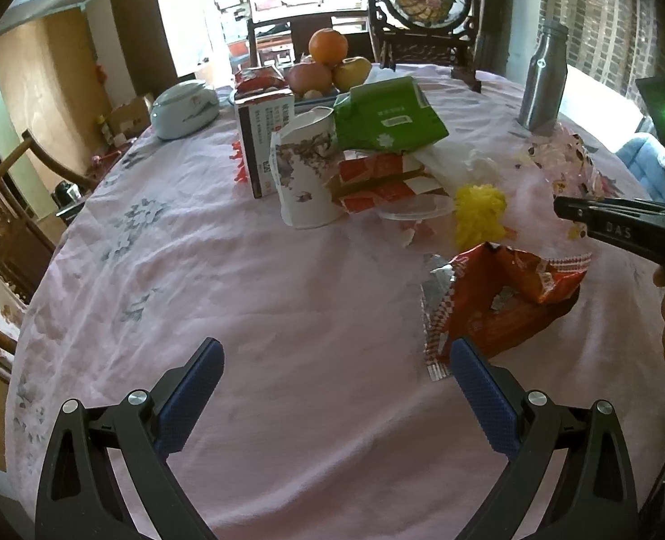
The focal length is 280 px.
[INFO] farther target (the spot at pixel <208, 348>, the orange snack wrapper at pixel <508, 293>): The orange snack wrapper at pixel <508, 293>
[INFO] d_depth(the lidded bowl at pixel <183, 111>, the spot at pixel <127, 316>): 18 centimetres
[INFO] camera-to-flowered paper cup at pixel <307, 176> distance: 20 centimetres
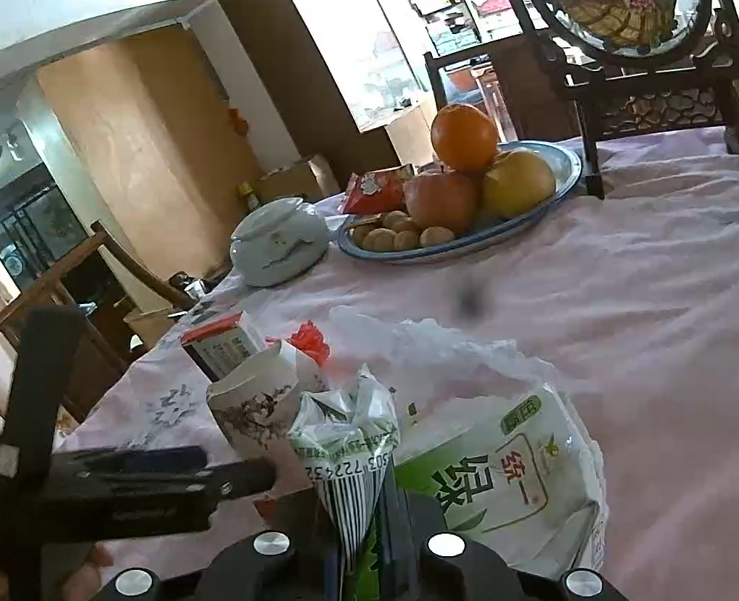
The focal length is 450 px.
[INFO] farther target (the table at pixel <683, 303>, the green drink carton at pixel <357, 491>): The table
[INFO] d_depth(the spot at pixel <354, 108>, the spot at pixel <690, 316>): 206 centimetres
[INFO] camera-to-spot at pixel <566, 458> distance: 12 centimetres
